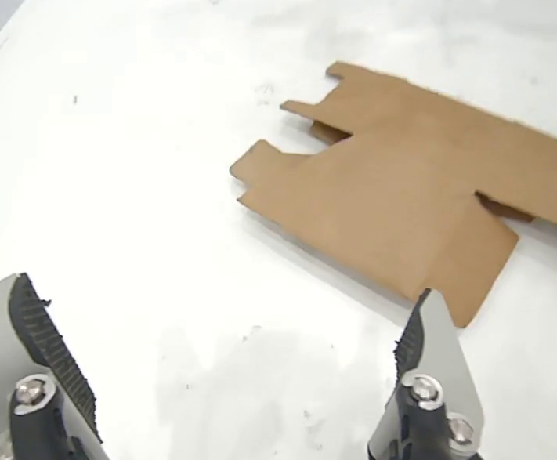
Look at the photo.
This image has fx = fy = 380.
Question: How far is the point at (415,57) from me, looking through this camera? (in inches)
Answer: 12.4 in

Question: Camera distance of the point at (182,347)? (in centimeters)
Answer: 21.3 cm

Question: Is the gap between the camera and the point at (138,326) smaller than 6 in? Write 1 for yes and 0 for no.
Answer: 0

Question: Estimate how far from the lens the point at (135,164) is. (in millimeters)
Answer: 287 mm

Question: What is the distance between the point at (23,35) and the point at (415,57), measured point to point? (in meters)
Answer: 0.380 m

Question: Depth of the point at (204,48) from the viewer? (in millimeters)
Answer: 345 mm

